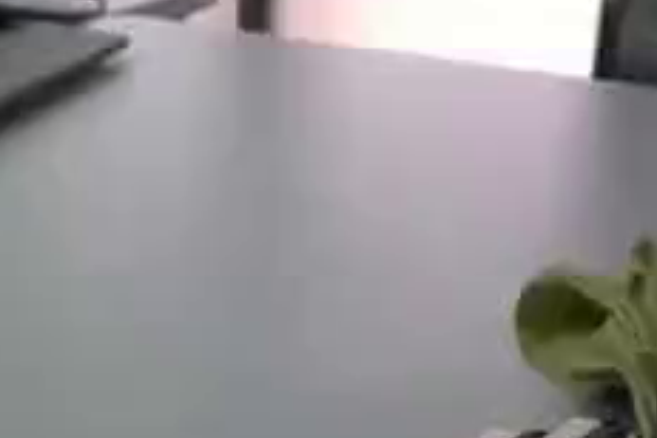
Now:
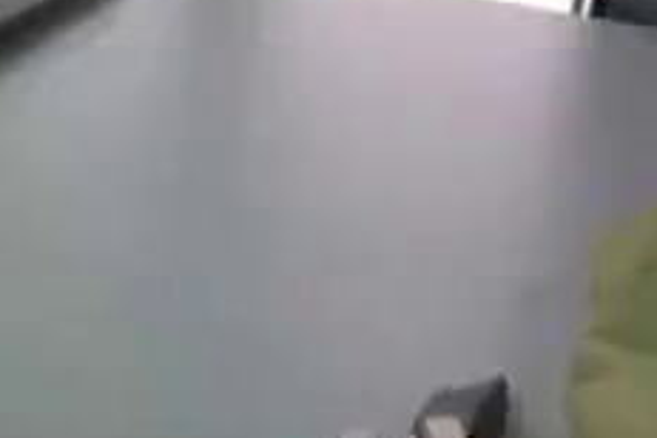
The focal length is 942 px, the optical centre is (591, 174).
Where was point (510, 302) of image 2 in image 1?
[424, 324]
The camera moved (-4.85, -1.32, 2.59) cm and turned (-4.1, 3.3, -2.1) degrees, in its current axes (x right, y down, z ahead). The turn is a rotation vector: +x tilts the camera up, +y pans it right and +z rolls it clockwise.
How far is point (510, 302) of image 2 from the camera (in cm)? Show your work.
Match in image 1: (424, 324)
Lens distortion: small
With the camera's turn undone = (424, 324) rotated by (4.1, -3.3, 2.1) degrees = (365, 250)
Disparity in x = 365 − 510 = -145 px
Pixels from centre = 365 − 591 = -226 px
Depth = (focal length × move right − pixels from centre × move ahead) / disparity = (942 × (-4.85) − (-226) × 2.59) / (-145) = (-4568.7 − (-585.34)) / (-145) = -3983.36 / (-145) = 27.5 cm
